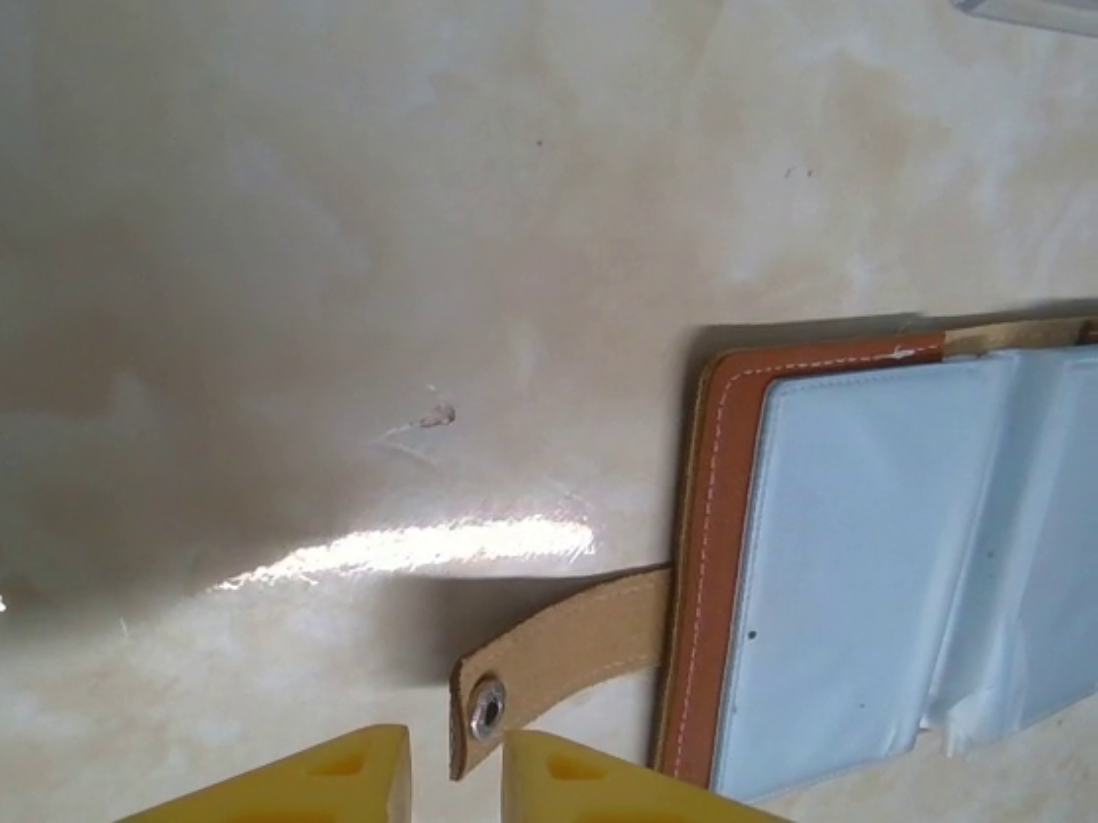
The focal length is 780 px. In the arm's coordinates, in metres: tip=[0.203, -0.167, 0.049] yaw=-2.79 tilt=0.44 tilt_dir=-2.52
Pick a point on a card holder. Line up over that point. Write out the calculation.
Card holder: at (881, 624)
Spot straight below the gripper: (361, 619)
Offset right in the image: about 0.108 m
Offset up in the image: about -0.018 m
Image right, in the arm's axes = (cos(yaw), sin(yaw)) = (cos(-2.79), sin(-2.79)) = (-0.939, -0.344)
Image up, in the arm's axes = (-sin(yaw), cos(yaw)) = (0.344, -0.939)
Move = offset right * image right + offset up * image up = 0.108 * (-0.939, -0.344) + (-0.018) * (0.344, -0.939) = (-0.108, -0.020) m
New position = tip + move = (0.203, -0.167) + (-0.108, -0.020) = (0.095, -0.187) m
Distance to move = sqrt((-0.108)^2 + (-0.020)^2) = 0.110 m
Lined up already (within 0.02 m)? 0.110 >= 0.02, so no
